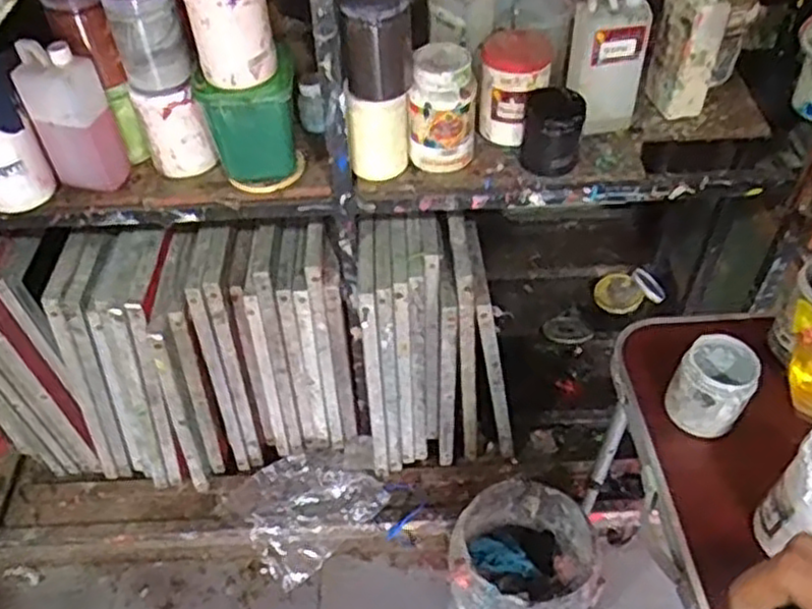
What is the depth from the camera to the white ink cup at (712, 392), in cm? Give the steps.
Edges: (741, 340), (681, 430)
True size across the line of sight ≈ 12.8 cm
Apparent size = √((741 - 681)² + (430 - 340)²) = 108 px
Focal length ≈ 750 px
Depth = focal length · true size / apparent size = 750 · 12.8 / 108 = 88.9 cm
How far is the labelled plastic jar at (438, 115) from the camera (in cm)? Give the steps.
Edges: (442, 42), (442, 173)
True size across the line of sight ≈ 19.1 cm
Apparent size = 173 - 42 = 131 px
Depth = focal length · true size / apparent size = 750 · 19.1 / 131 = 109.4 cm
